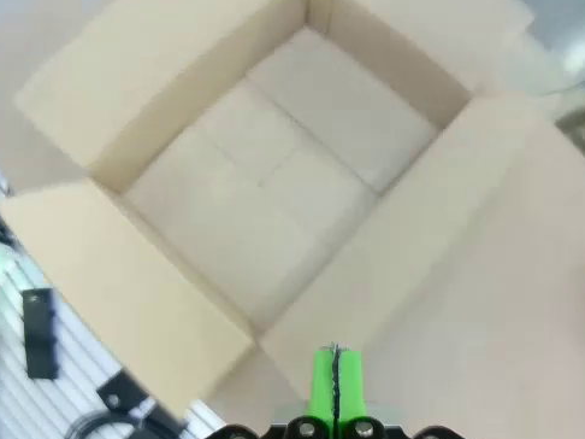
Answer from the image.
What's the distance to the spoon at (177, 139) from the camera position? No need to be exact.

No spoon in view, so I can't say.

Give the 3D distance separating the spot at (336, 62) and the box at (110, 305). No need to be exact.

43 centimetres

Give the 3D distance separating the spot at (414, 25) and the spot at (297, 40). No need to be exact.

19 centimetres

